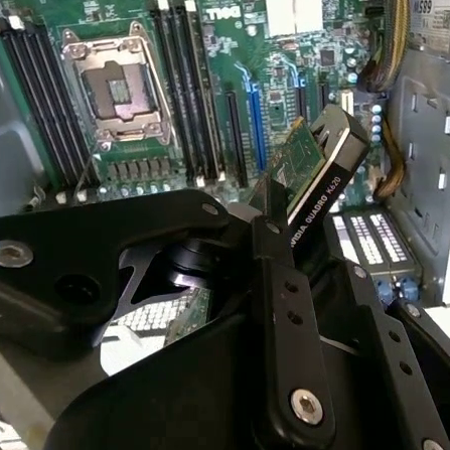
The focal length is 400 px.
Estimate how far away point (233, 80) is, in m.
0.34
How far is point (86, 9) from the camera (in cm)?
31.3
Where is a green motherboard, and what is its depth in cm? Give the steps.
Pixel: (150, 89)
Opposite edges: (14, 94), (367, 94)
Size in pixels = 367 - 14 = 353 px
Physical size ≈ 30.7 cm
Distance = focal length · physical size / size in pixels = 400 · 30.7 / 353 = 34.8 cm
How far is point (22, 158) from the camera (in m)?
0.35
